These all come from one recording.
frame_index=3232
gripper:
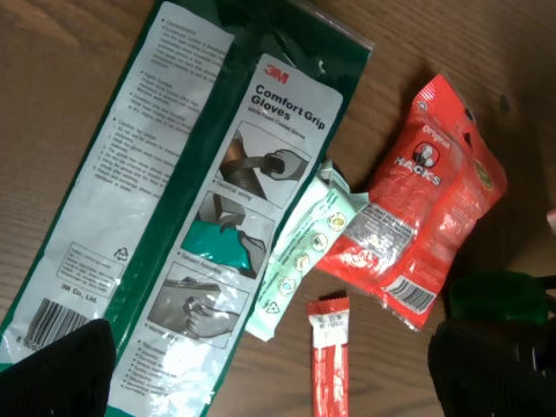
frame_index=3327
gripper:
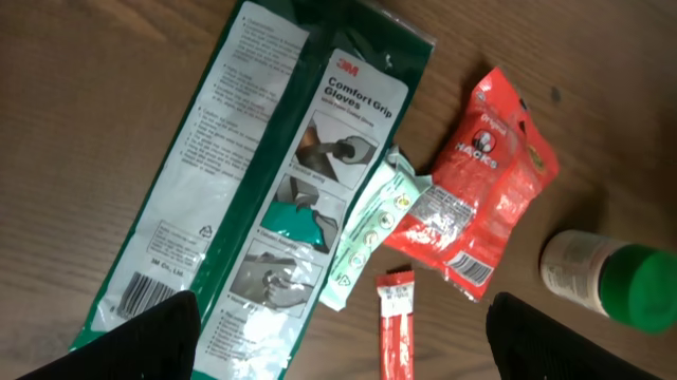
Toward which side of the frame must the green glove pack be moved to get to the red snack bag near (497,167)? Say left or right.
Right.
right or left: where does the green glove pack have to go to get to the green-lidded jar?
Right.
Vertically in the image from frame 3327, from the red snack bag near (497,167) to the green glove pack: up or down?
Up.
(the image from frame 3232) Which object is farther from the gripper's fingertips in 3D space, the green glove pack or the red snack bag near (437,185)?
The red snack bag.
